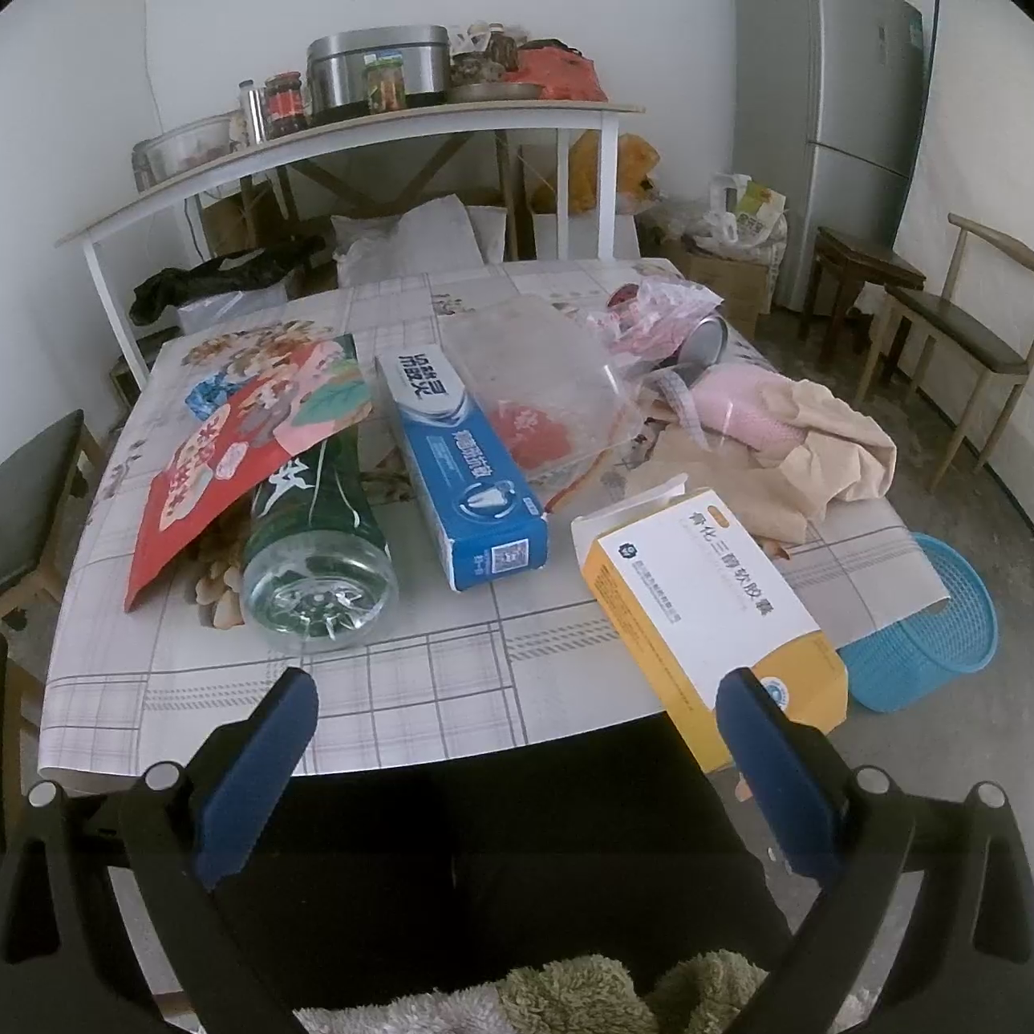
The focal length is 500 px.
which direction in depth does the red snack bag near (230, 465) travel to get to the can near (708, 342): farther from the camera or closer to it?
farther
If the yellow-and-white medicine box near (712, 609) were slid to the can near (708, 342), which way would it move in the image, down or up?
up
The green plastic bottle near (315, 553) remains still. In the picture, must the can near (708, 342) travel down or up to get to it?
down
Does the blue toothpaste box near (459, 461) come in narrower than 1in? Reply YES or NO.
NO.
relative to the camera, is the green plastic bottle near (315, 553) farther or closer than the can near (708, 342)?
closer
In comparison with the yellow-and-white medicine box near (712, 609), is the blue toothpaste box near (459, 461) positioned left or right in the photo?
left
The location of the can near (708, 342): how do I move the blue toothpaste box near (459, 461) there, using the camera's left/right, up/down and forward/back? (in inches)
right: 7; up: 5; forward: 4
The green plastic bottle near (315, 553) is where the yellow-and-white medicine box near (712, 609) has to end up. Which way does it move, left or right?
left
